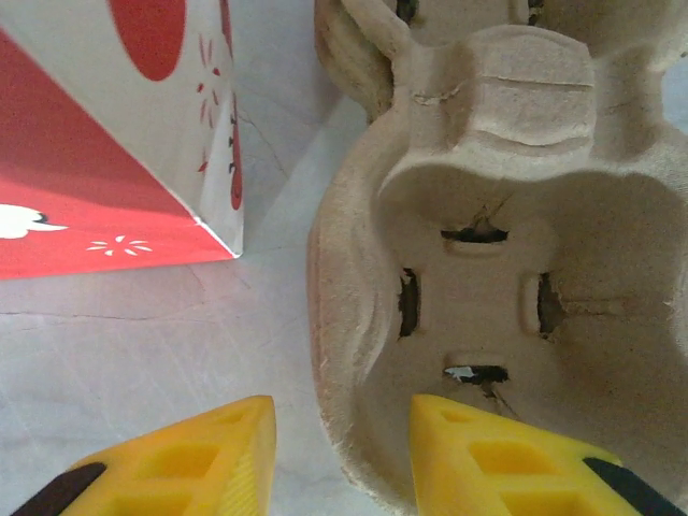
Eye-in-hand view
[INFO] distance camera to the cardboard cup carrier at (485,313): 13.9 cm.
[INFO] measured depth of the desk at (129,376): 15.6 cm.
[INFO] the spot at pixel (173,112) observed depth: 8.0 cm.
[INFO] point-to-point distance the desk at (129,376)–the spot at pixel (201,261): 5.0 cm.
